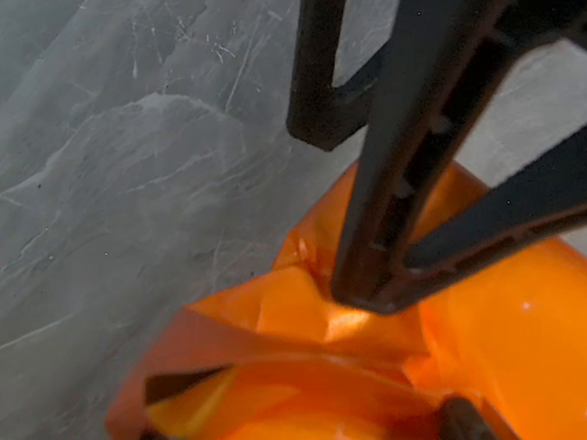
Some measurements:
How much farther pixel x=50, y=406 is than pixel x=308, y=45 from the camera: 0.13 m.
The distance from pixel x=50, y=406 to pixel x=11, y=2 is 0.24 m.
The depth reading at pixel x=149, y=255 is 0.27 m.
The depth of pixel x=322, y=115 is 0.14 m.
